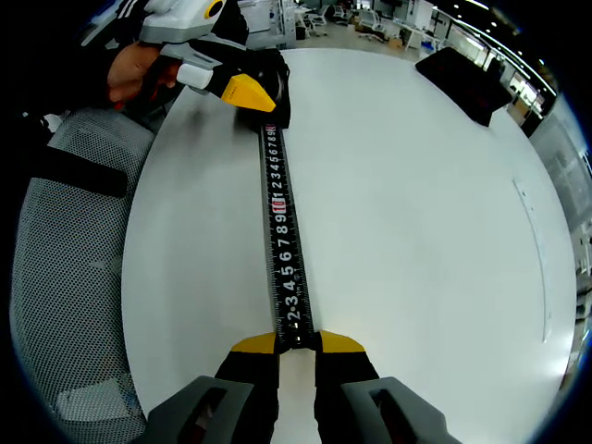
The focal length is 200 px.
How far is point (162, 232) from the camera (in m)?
0.154
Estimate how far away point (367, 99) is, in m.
0.202
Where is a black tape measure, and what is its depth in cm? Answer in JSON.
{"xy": [287, 277], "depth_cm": 12.1}
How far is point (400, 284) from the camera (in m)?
0.130
